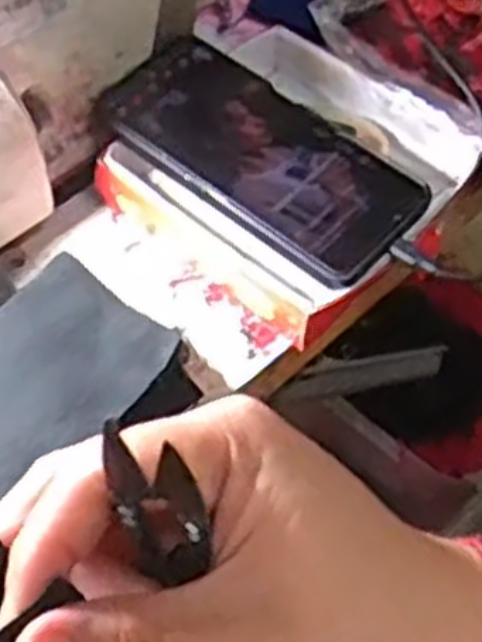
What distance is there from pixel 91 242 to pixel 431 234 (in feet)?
0.574

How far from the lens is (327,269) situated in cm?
48.7

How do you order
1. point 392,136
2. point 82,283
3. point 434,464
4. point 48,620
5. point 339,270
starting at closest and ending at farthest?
1. point 48,620
2. point 82,283
3. point 339,270
4. point 392,136
5. point 434,464

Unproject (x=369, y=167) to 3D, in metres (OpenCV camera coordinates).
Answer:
(0.063, -0.075, 0.519)

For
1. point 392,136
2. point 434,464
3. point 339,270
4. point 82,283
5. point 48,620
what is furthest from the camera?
point 434,464

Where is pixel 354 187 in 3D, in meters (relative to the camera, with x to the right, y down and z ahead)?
(0.055, -0.065, 0.513)

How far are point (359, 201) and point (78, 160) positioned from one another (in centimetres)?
15.1

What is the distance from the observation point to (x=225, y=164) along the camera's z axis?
1.693 ft

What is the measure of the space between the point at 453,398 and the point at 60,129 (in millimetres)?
655

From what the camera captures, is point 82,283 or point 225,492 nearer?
point 225,492

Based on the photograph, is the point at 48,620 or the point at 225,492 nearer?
the point at 48,620

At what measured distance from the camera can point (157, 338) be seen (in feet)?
1.420

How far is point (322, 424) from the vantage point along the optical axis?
1.068 m

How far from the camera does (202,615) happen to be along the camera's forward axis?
0.226m

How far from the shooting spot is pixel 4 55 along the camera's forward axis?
1.555ft

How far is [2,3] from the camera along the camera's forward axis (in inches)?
17.93

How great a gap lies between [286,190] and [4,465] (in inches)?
7.82

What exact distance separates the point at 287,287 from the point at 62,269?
115 millimetres

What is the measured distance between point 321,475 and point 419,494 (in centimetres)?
81.7

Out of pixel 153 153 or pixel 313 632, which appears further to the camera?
pixel 153 153

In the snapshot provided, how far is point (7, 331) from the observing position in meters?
0.419

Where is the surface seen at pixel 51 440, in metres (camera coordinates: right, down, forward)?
(-0.075, 0.047, 0.406)

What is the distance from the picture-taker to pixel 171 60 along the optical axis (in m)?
0.554
